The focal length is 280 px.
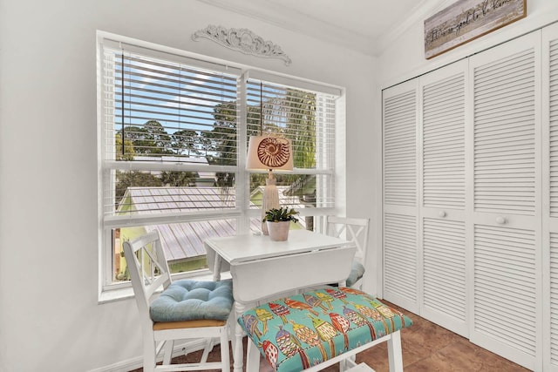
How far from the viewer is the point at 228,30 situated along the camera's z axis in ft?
6.62

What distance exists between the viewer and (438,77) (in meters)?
2.22

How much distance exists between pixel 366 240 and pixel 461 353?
0.95m

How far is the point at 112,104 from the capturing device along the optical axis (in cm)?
177

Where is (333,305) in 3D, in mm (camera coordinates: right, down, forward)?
(266, 583, 1374)

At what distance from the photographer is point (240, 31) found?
2.06m

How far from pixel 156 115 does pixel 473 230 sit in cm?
235

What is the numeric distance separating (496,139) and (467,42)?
2.42 ft

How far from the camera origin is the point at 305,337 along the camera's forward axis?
3.75 ft

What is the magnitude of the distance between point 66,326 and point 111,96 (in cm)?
136

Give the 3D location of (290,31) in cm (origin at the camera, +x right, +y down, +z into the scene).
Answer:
(10, -125, 228)

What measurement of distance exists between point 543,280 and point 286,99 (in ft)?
6.93

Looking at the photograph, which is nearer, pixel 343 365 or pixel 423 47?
pixel 343 365

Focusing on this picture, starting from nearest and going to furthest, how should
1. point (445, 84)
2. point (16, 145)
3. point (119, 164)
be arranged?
point (16, 145) → point (119, 164) → point (445, 84)

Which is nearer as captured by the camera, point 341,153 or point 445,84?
point 445,84

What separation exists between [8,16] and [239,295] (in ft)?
6.07

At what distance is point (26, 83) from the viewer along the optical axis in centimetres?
148

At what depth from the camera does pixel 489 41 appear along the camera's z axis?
1896 millimetres

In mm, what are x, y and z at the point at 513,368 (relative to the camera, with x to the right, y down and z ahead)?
(1448, 1129, 1734)

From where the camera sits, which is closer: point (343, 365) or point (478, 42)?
point (343, 365)

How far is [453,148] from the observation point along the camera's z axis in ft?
7.03

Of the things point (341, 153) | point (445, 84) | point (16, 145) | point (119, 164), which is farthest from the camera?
point (341, 153)

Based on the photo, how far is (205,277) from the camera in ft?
6.72
